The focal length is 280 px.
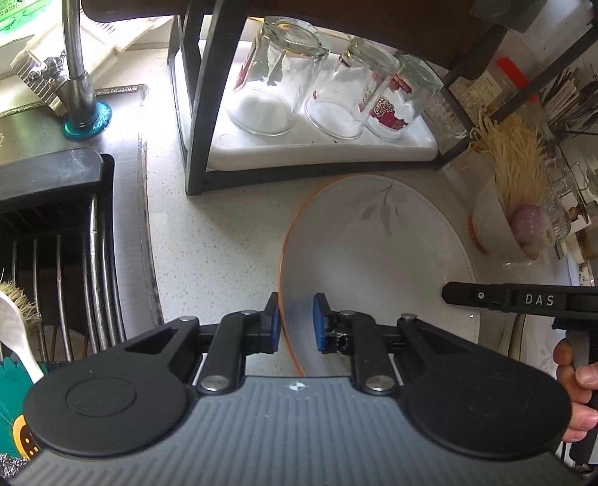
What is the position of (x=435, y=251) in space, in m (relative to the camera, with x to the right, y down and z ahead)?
(0.117, 0.015, 0.218)

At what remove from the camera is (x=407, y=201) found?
0.690ft

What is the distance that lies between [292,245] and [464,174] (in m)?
0.315

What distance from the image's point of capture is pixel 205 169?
156 mm

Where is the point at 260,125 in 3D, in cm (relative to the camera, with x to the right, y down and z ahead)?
(-2.9, -8.3, 20.4)

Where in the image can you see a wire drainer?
(75, 261)

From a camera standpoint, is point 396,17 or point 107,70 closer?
point 396,17

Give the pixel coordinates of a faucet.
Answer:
(75, 74)

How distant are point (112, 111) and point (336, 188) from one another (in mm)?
192

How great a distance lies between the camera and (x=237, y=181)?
0.191 m

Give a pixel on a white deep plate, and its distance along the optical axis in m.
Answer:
(373, 254), 0.206 m

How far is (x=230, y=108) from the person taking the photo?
0.644ft

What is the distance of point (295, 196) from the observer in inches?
8.29

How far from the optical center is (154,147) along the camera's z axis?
0.181 meters

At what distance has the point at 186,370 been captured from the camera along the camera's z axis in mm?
73

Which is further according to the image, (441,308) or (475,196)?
(475,196)

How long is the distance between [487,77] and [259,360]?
50.2 cm

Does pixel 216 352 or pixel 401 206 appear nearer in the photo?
pixel 216 352

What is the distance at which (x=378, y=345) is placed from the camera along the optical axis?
0.258ft
